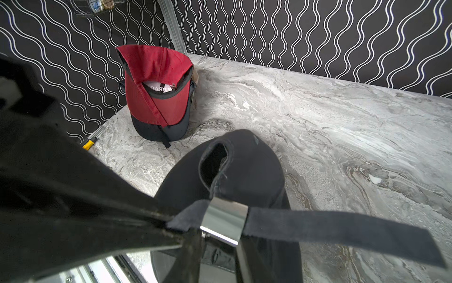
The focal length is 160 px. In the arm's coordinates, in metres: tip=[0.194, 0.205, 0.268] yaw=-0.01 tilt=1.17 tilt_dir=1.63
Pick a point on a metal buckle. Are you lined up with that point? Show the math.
Metal buckle: at (225, 216)
Spot straight below the gripper: (243, 264)
Error right in the picture ~ 0.007 m (measured parallel to the ground, though from here the point appears left of the landing spot)
Error up in the picture ~ -0.001 m
Picture right, in the arm's axes = (cos(yaw), sin(yaw)) = (cos(-0.01), sin(-0.01)) = (1.000, -0.010)
Picture up, in the arm's axes = (-sin(yaw), cos(yaw)) = (0.010, 1.000)
Move = error right * picture right + error up * picture up = 0.007 * (1.000, -0.010) + (-0.001) * (0.010, 1.000) = (0.007, -0.001) m
Target = tip + move = (0.194, 0.205) + (0.007, -0.001) = (0.201, 0.204) m
Length of the move = sqrt(0.007**2 + (-0.001)**2) = 0.007 m
Lined up (within 0.02 m)? 0.007 < 0.02, so yes
